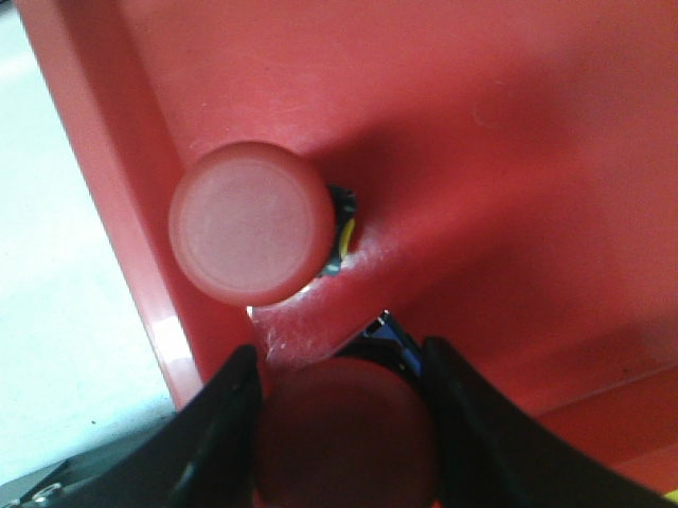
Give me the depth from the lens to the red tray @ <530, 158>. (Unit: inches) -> The depth is 7.2in.
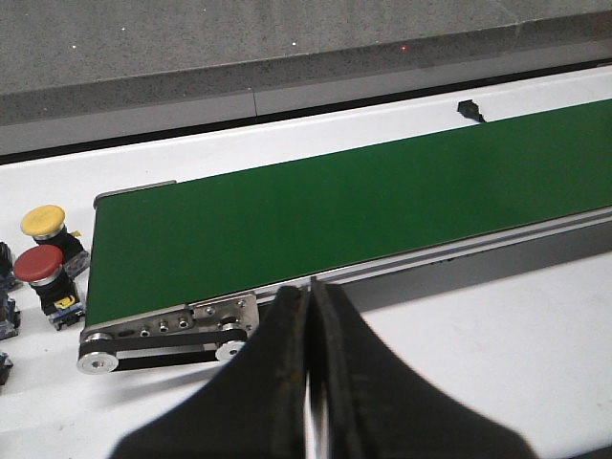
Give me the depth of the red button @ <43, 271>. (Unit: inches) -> The depth is 15.3in.
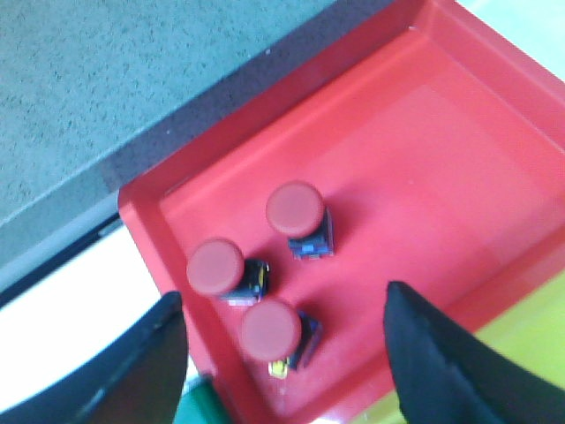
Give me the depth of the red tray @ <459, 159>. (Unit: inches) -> The depth is 13.4in.
